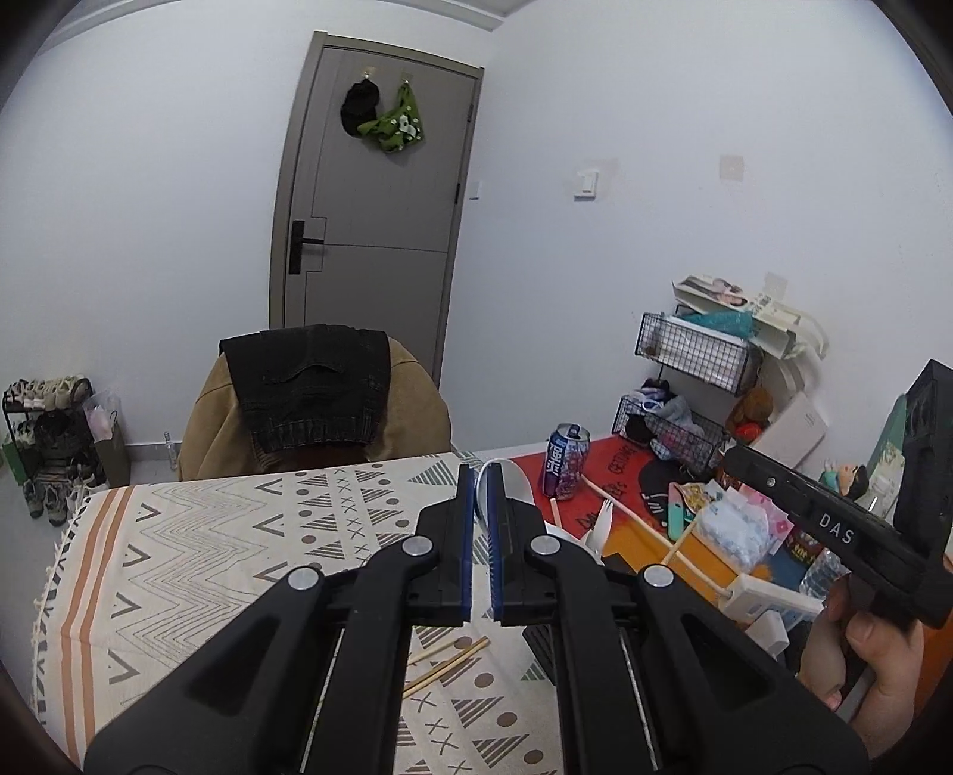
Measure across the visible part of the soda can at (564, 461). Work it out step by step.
True size ≈ 5.9 cm
Edge pixels: (545, 457), (582, 466)
Size in the image = √((582 - 545)² + (466 - 457)²) = 38 px
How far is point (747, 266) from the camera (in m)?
0.615
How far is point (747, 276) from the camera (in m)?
0.617
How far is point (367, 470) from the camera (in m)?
0.547
